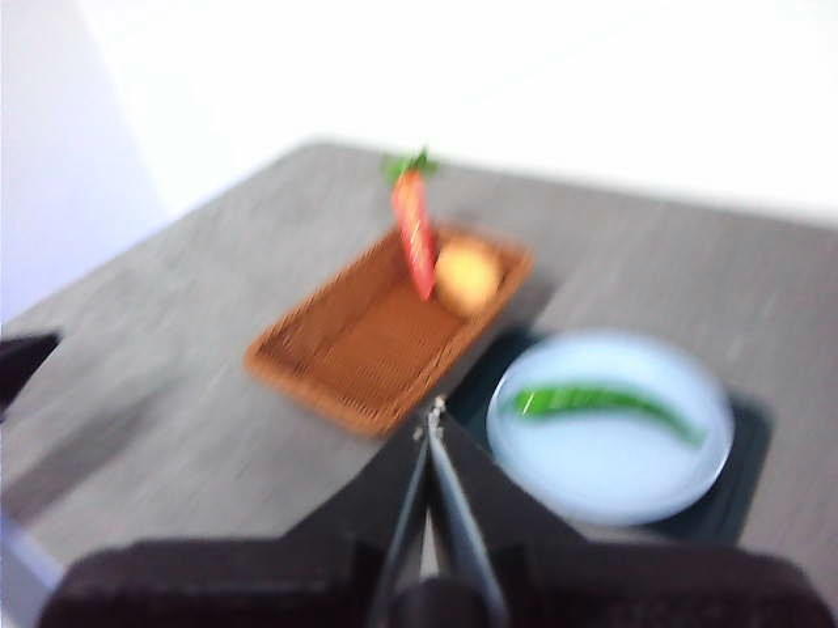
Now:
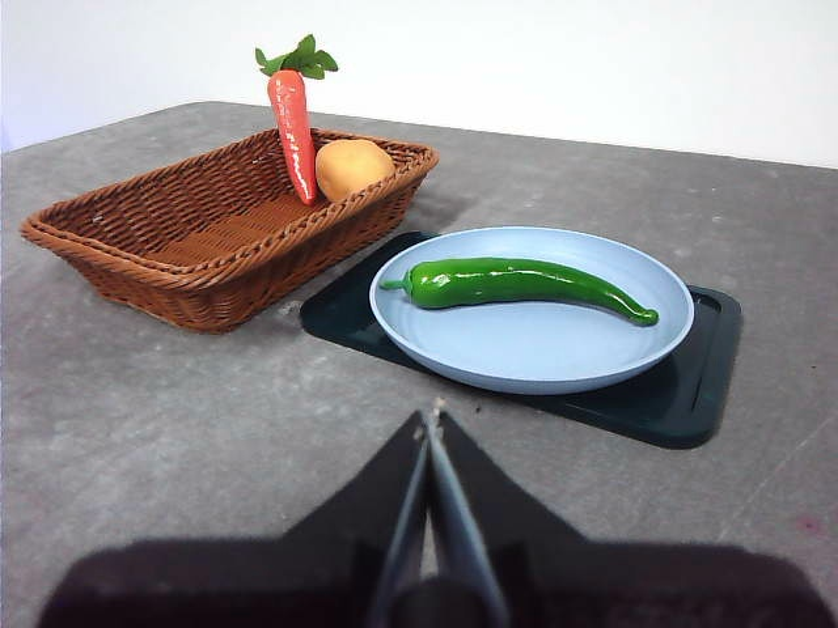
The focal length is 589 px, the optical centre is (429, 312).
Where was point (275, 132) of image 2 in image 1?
[397, 235]
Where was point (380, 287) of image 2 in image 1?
[497, 403]
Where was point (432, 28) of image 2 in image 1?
[520, 95]
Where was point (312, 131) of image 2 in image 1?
[427, 236]
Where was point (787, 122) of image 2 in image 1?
out of view
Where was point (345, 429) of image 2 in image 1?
hidden
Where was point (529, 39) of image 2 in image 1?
[609, 110]
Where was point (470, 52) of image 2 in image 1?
[555, 117]
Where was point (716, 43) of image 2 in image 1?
[785, 124]
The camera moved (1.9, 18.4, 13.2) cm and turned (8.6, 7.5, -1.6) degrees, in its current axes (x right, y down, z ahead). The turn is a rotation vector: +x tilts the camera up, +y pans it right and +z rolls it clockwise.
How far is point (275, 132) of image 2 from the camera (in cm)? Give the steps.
Same point in image 1: (397, 235)
Lens distortion: small
Without the rotation = (397, 235) rotated by (-8.6, -7.5, 1.6) degrees = (320, 322)
Parallax in y = 322 - 132 = 190 px
Pixels from centre = 322 - 312 = 10 px
Depth = (focal length * move down - pixels from centre * move ahead) / parallax = (589 * 18.4 - 10 * 13.2) / 190 = (10837.6 - 132) / 190 = 10705.6 / 190 = 56.3 cm
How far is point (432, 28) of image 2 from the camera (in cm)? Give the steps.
Same point in image 1: (520, 95)
Lens distortion: small
Without the rotation = (520, 95) rotated by (-8.6, -7.5, 1.6) degrees = (444, 194)
Parallax in y = 194 - 28 = 166 px
Pixels from centre = 194 - 312 = -118 px
Depth = (focal length * move down - pixels from centre * move ahead) / parallax = (589 * 18.4 - (-118) * 13.2) / 166 = (10837.6 - (-1557.6)) / 166 = 12395.2 / 166 = 74.7 cm
